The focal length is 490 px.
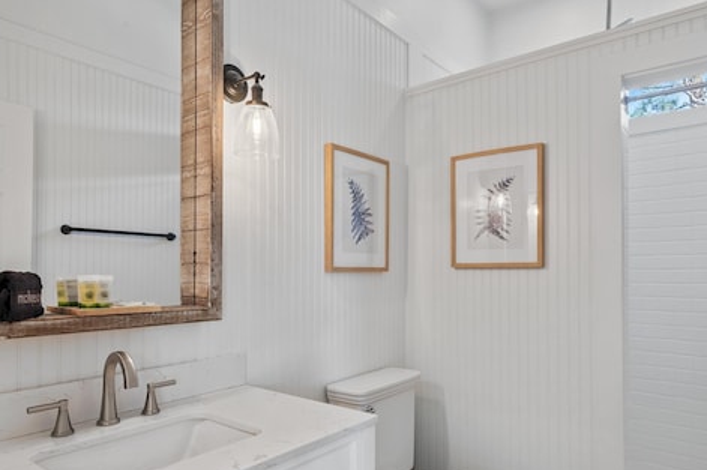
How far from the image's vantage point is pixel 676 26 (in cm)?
171

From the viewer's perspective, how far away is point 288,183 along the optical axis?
177cm

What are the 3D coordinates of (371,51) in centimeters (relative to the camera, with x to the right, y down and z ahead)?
(8, -81, 221)

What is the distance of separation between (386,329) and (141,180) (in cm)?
125

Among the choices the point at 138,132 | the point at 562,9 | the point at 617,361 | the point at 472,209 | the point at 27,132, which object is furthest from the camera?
the point at 562,9

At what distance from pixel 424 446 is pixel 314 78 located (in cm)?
168

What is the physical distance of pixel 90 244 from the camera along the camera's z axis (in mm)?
1237

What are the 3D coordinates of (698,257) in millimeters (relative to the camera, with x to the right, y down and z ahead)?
(1733, 115, 2438)

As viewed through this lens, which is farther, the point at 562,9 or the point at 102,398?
the point at 562,9

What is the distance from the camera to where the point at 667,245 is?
2.54m

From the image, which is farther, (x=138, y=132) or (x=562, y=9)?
(x=562, y=9)

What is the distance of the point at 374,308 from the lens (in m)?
2.14

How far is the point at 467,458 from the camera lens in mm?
2109

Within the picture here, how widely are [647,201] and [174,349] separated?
2463 mm

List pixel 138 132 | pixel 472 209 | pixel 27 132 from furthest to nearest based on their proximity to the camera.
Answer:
pixel 472 209 > pixel 138 132 > pixel 27 132

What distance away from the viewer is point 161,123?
143 centimetres

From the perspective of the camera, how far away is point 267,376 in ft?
5.40

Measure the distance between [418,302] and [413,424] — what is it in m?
0.55

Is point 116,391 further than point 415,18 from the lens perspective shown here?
No

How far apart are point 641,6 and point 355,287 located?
6.87ft

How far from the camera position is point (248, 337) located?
159 centimetres

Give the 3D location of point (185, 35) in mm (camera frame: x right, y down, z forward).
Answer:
(-494, -585, 1481)

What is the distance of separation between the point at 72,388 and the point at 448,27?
2488 mm
